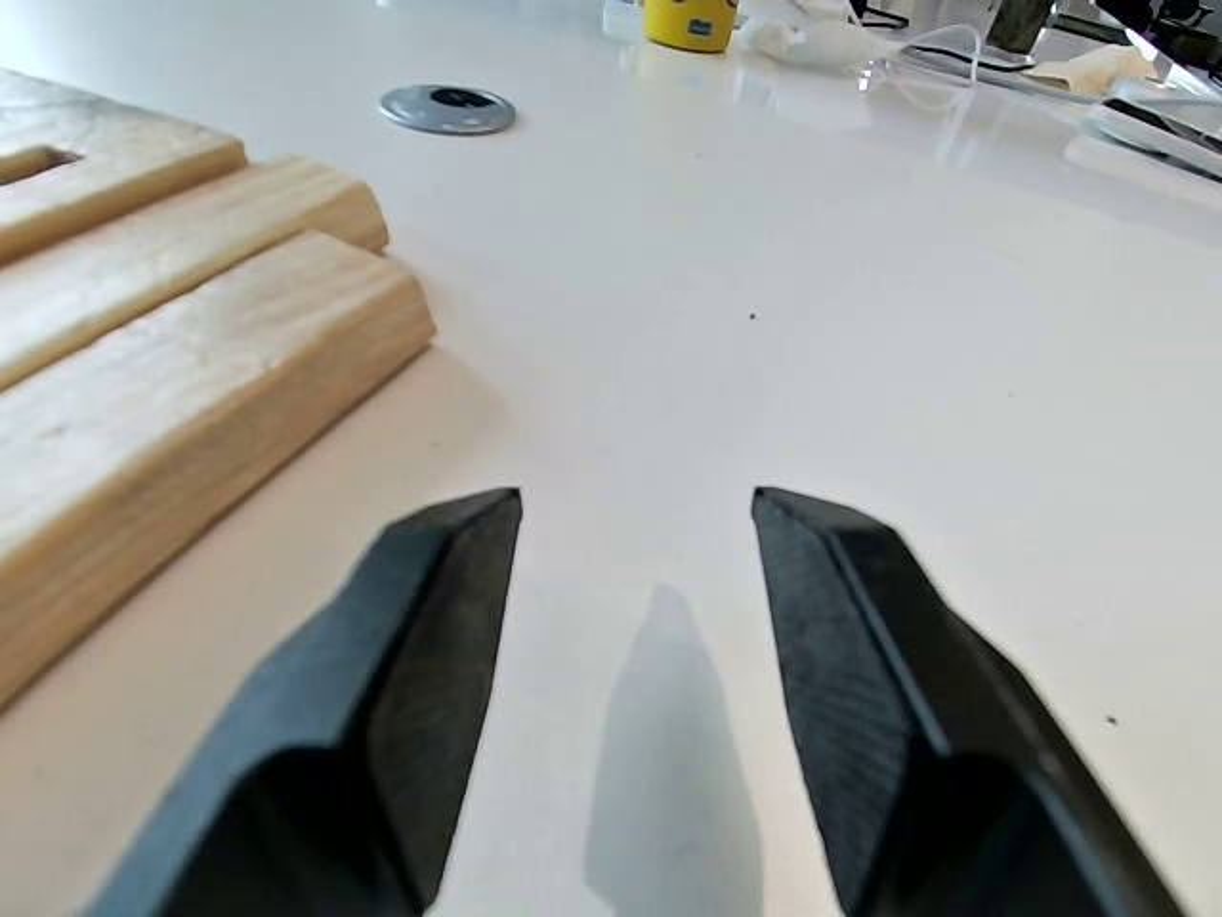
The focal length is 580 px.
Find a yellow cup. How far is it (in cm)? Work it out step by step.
Location: (697, 37)
Endpoints: (646, 26), (732, 26)
Apparent span = 732 - 646 = 86 px
True span ≈ 6.4 cm
Distance = focal length × true span / apparent span = 580 × 6.4 / 86 = 43.2 cm
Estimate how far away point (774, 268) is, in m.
0.209
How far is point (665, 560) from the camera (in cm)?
12.0
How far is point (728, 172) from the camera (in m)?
0.266
